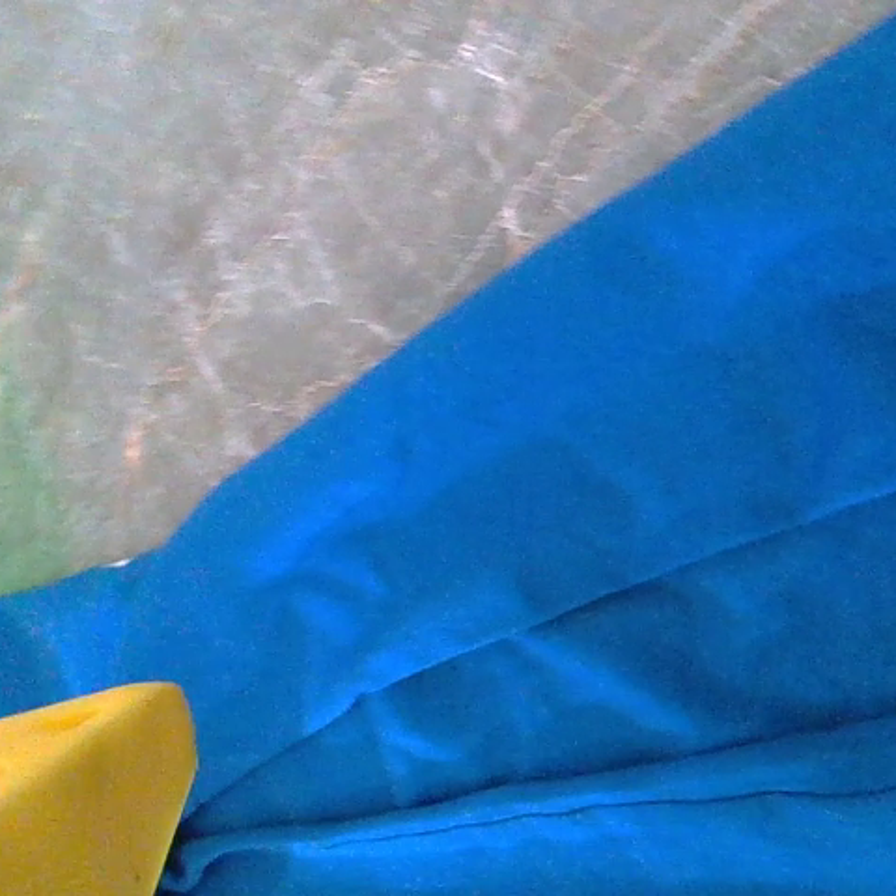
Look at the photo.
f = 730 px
Prompt: Let me know the depth of the blue cloth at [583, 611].
Response: The depth of the blue cloth is 18.8 cm.

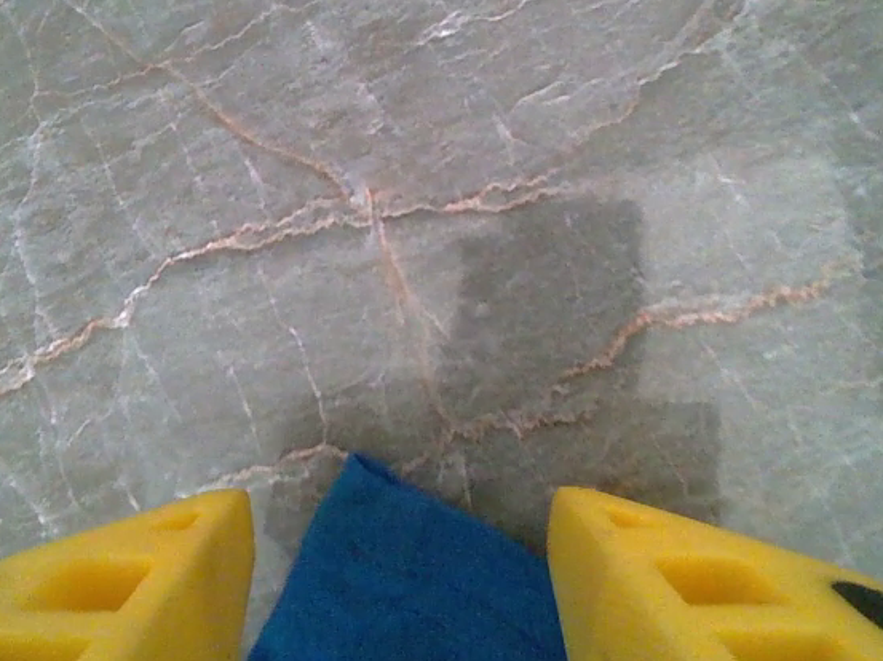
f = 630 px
Prompt: Let me know the depth of the blue cloth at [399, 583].
Response: The depth of the blue cloth is 10.1 cm.

